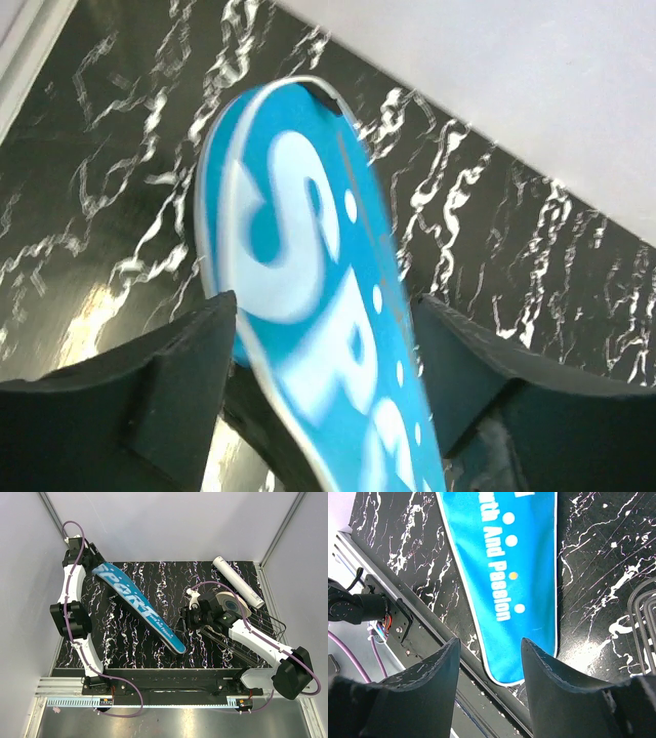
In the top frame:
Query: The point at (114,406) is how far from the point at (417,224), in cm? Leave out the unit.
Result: 36.4
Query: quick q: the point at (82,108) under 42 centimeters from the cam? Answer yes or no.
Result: Yes.
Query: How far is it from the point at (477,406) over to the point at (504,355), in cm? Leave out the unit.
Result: 1.3
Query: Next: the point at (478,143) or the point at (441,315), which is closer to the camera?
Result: point at (441,315)
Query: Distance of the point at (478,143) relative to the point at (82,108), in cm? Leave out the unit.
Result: 37.3
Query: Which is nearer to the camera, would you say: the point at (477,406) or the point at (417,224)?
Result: point at (477,406)
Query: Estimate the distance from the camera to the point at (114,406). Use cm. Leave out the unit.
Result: 6.7
